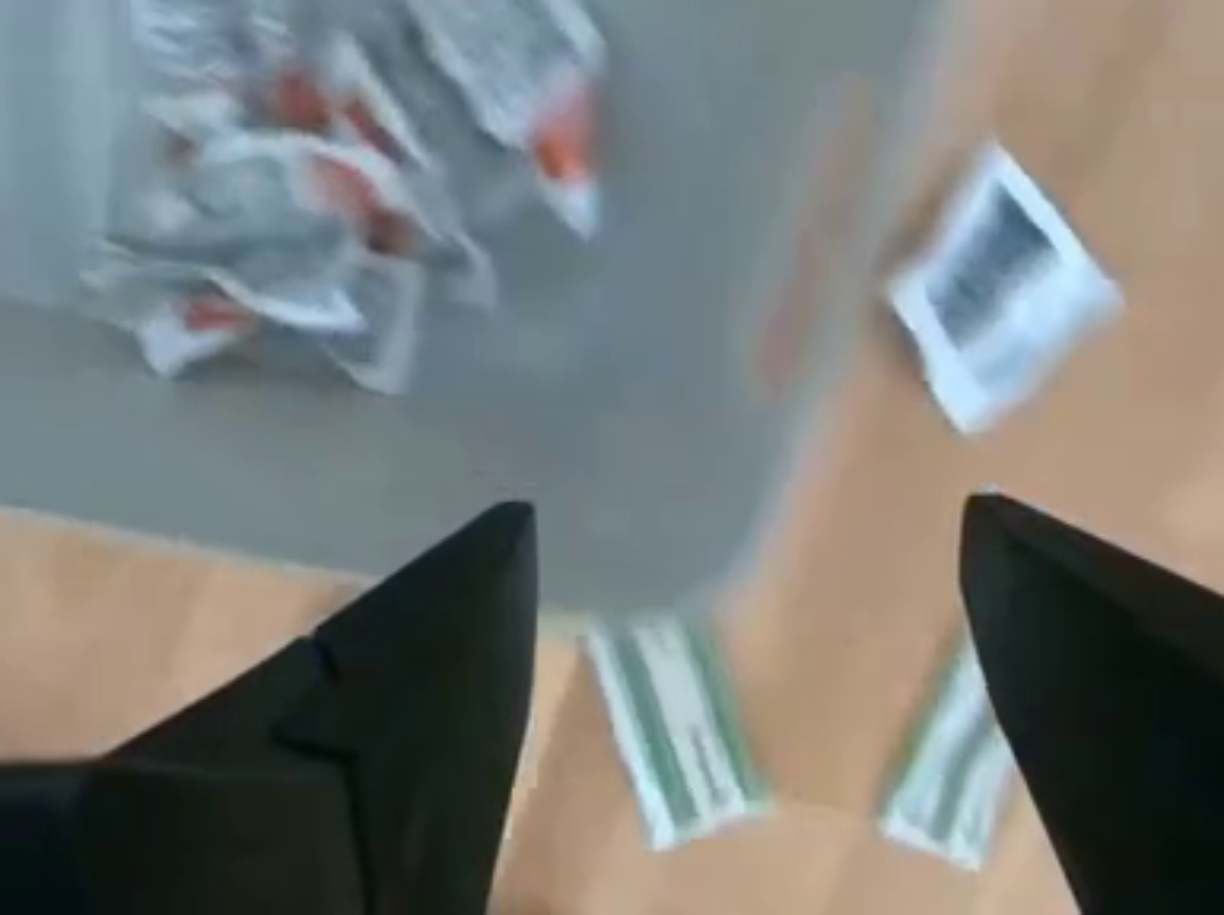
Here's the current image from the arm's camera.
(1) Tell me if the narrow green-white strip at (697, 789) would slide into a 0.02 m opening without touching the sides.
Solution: No.
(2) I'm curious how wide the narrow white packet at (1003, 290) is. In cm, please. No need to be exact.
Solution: 5
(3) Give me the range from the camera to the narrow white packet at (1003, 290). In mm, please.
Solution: 246
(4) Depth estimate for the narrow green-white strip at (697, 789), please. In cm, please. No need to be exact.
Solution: 27
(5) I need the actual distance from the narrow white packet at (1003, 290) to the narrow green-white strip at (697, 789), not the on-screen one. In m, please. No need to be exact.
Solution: 0.15
